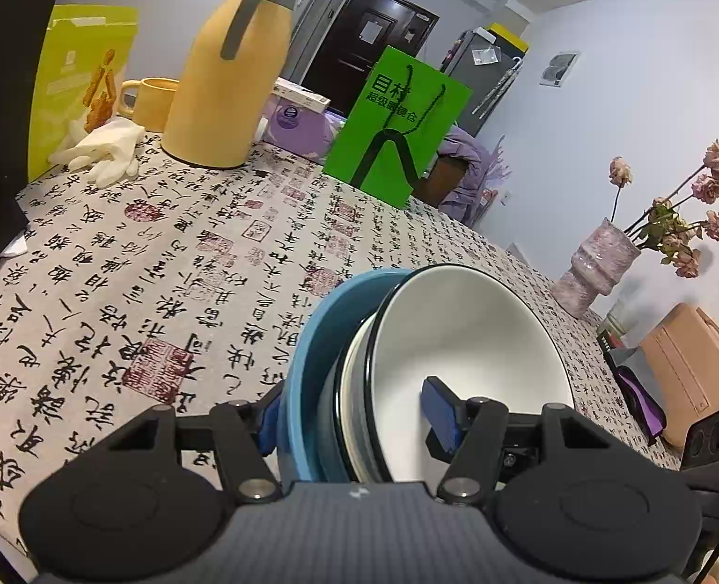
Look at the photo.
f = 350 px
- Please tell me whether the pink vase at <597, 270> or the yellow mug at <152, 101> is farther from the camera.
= pink vase
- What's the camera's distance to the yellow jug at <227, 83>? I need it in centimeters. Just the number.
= 37.7
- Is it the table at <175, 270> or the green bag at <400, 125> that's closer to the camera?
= table
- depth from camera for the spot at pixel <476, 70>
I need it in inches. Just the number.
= 102.1
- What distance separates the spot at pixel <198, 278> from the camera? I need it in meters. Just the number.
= 0.292
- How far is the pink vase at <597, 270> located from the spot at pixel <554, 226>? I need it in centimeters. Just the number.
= 92.7
